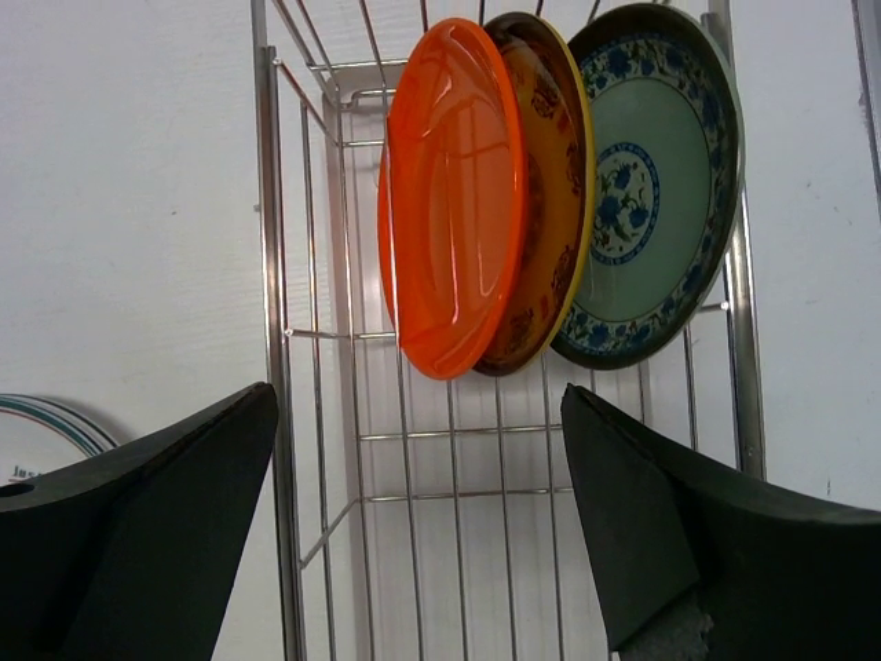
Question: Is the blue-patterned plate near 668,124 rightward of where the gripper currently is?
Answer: yes

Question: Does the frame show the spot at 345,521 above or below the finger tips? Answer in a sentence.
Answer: The spot at 345,521 appears below the finger tips in the frame.

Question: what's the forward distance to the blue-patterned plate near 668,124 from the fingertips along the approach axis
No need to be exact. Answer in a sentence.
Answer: The approach depth from the fingertips to the blue-patterned plate near 668,124 is about 120 mm.

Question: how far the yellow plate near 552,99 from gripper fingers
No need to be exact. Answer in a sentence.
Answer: From the fingertips, the distance to the yellow plate near 552,99 comes to 134 mm.

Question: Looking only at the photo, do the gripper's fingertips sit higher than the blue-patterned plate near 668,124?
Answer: No.

